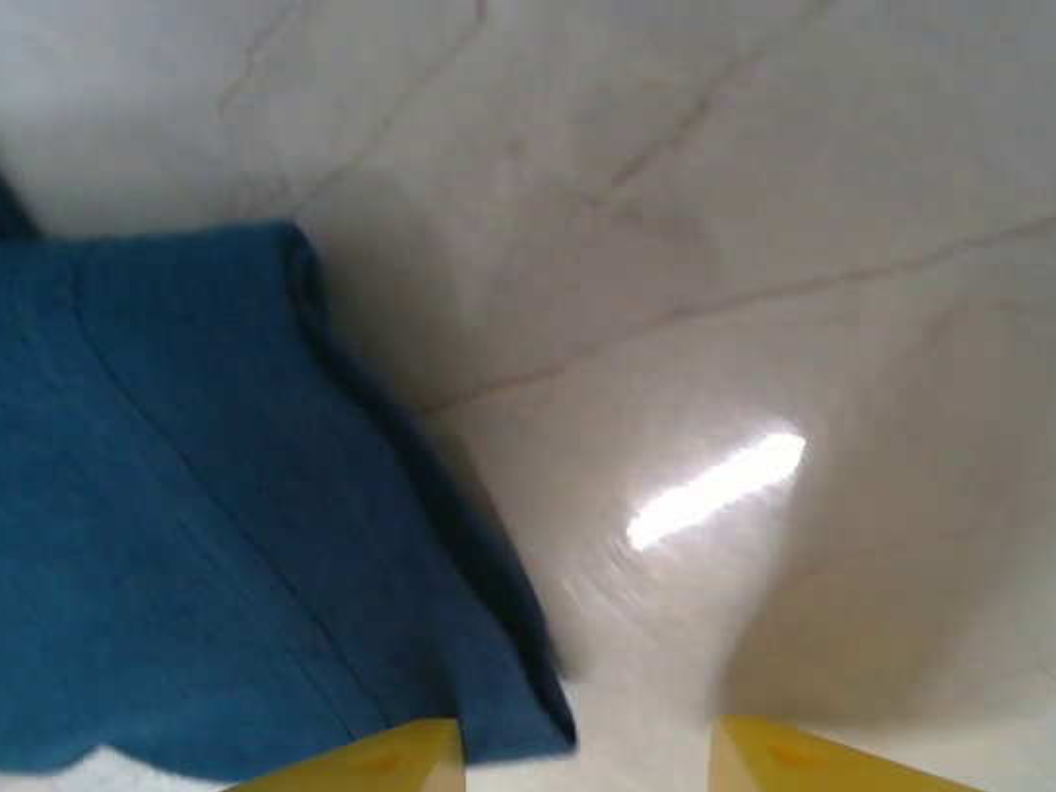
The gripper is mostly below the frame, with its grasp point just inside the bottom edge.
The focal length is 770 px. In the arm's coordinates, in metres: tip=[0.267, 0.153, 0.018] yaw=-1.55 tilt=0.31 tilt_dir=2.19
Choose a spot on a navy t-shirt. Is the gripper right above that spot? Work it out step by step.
Navy t-shirt: pixel (173, 544)
Spot straight below the gripper: (600, 698)
Offset right in the image ≈ -0.047 m
Offset up in the image ≈ 0.026 m
Image right, in the arm's axes = (cos(yaw), sin(yaw)) = (cos(-1.55), sin(-1.55)) = (0.021, -1.000)
Image up, in the arm's axes = (-sin(yaw), cos(yaw)) = (1.000, 0.021)
Move = offset right × image right + offset up × image up = -0.047 × (0.021, -1.000) + 0.026 × (1.000, 0.021) = (0.025, 0.048) m
Goal = tip + move = (0.267, 0.153) + (0.025, 0.048) = (0.292, 0.201) m
Length of the move = √(0.025² + 0.048²) = 0.054 m
Lined up (within 0.02 m)? 0.054 ≥ 0.02, so no
